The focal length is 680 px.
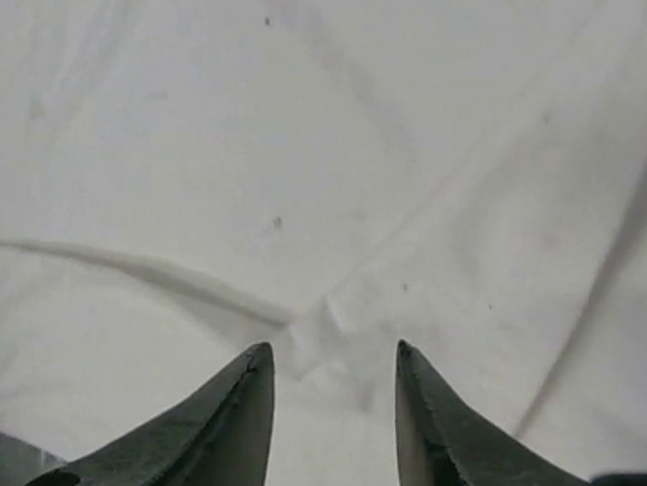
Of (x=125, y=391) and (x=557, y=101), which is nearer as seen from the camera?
(x=557, y=101)

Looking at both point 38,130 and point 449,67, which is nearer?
point 449,67

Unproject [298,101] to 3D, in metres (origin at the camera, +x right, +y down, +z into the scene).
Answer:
(-0.009, -0.053, 0.258)

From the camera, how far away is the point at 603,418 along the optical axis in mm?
204

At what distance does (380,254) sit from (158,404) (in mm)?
161

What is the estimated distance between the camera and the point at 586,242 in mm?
200

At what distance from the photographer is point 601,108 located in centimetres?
19.2

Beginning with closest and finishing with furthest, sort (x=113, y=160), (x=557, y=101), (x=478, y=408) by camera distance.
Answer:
(x=557, y=101) → (x=478, y=408) → (x=113, y=160)

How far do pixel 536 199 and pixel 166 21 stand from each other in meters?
0.178

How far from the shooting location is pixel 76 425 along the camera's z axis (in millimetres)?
390

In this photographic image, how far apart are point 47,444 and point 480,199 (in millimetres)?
326

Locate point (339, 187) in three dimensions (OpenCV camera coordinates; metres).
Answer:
(0.006, -0.020, 0.252)

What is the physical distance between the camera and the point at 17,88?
37.1 centimetres

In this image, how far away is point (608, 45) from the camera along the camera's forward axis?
18.8 centimetres

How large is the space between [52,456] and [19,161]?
179mm

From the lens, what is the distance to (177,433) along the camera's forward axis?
0.093 meters

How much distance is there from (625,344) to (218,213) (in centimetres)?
17.2

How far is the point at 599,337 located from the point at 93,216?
0.253 meters

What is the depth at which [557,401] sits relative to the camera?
8.36 inches

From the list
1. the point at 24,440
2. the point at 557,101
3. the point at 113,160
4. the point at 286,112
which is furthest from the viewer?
the point at 24,440

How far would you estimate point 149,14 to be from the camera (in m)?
0.300

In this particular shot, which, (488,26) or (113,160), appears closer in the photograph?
(488,26)

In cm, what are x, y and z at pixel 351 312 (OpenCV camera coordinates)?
(1.1, 2.7, 25.7)
